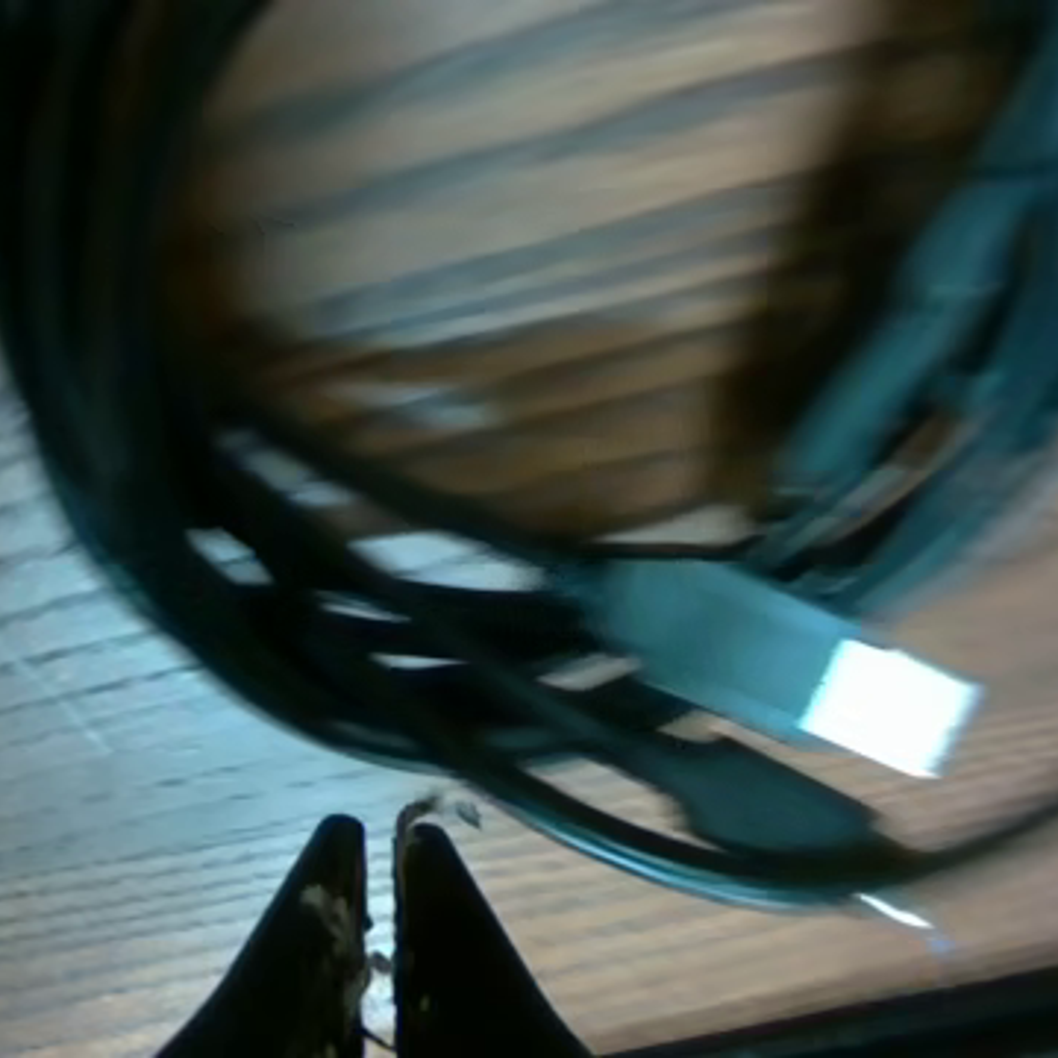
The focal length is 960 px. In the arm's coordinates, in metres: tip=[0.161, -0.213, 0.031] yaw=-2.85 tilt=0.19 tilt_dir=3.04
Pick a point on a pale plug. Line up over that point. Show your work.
Pale plug: pixel (886, 706)
Spot straight below the gripper: (346, 677)
Gap right in the picture ≈ 0.059 m
Gap up in the picture ≈ 0.005 m (as if seen from straight overhead; perspective puts the point's pixel below the landing spot)
Picture right, in the arm's axes = (cos(yaw), sin(yaw)) = (cos(-2.85), sin(-2.85)) = (-0.958, -0.287)
Picture up, in the arm's axes = (-sin(yaw), cos(yaw)) = (0.287, -0.958)
Move = gap right · picture right + gap up · picture up = 0.059 · (-0.958, -0.287) + 0.005 · (0.287, -0.958) = (-0.055, -0.022) m
Target = tip + move = (0.161, -0.213) + (-0.055, -0.022) = (0.106, -0.235) m
Distance to move = √((-0.055)² + (-0.022)²) = 0.059 m
Lined up to begin with (within 0.02 m)? 0.059 ≥ 0.02, so no
